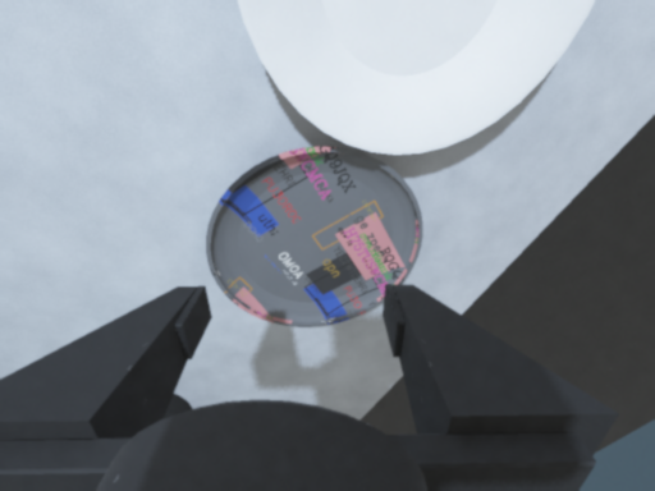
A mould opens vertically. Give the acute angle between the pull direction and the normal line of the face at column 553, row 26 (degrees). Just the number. 32
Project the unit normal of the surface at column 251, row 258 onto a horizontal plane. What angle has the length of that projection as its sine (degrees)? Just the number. 0
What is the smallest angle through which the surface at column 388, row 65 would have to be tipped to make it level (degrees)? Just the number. 0
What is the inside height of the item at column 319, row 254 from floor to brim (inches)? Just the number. 0.3
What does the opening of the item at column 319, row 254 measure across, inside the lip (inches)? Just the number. 5.1
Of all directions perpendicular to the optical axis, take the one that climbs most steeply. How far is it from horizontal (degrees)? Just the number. 36
